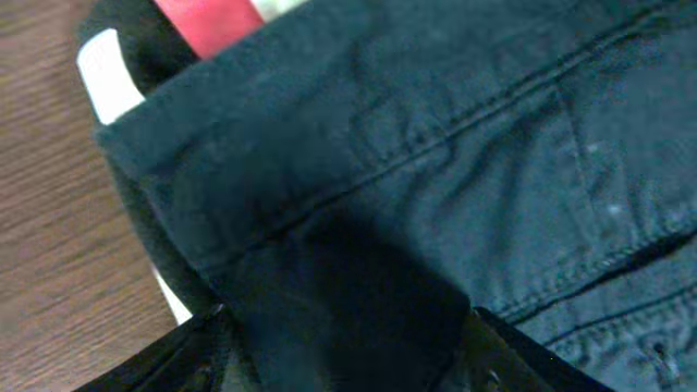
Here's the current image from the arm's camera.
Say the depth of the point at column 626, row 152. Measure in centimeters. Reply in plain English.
The camera is 9.3 cm from the point at column 626, row 152.
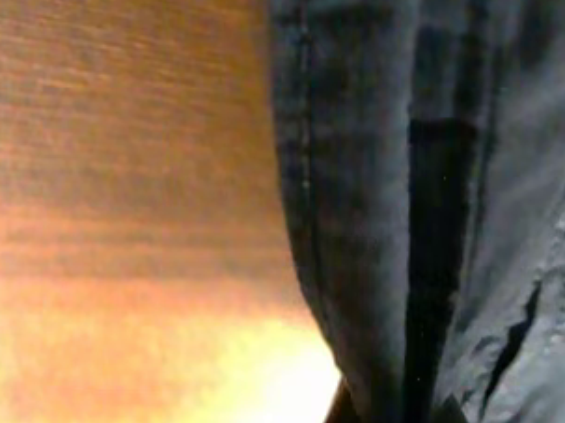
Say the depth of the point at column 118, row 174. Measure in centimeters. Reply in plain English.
The camera is 17.2 cm from the point at column 118, row 174.
